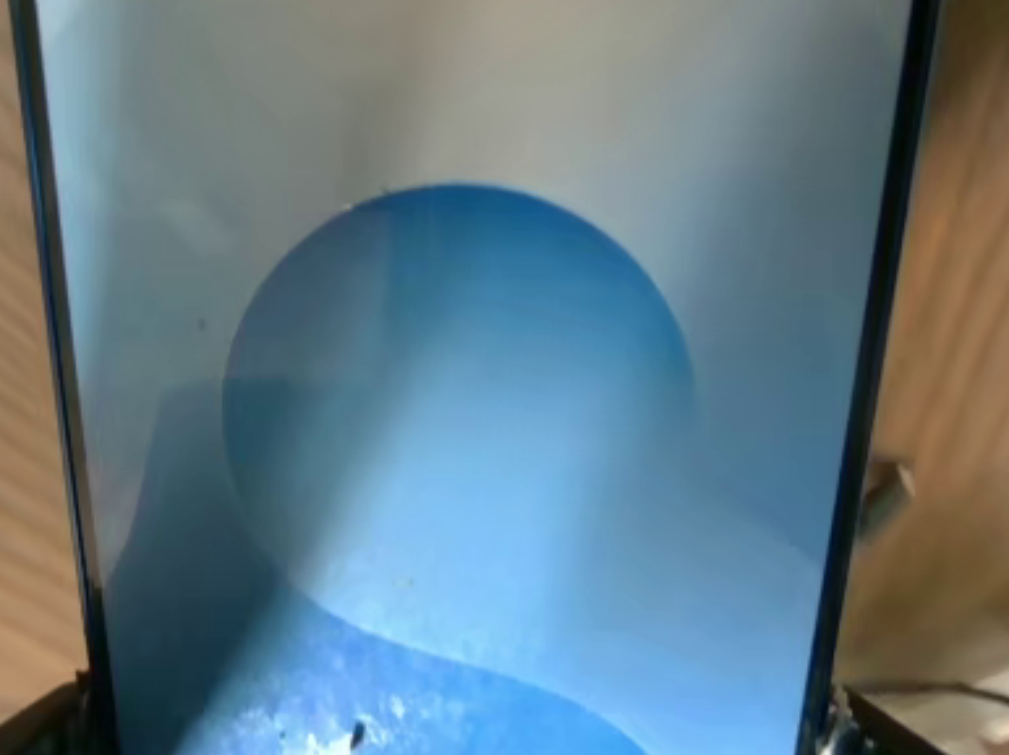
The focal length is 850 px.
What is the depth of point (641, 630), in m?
0.084
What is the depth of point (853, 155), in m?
0.070
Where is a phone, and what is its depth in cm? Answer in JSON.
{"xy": [474, 205], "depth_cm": 7.1}
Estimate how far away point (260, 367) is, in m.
0.077
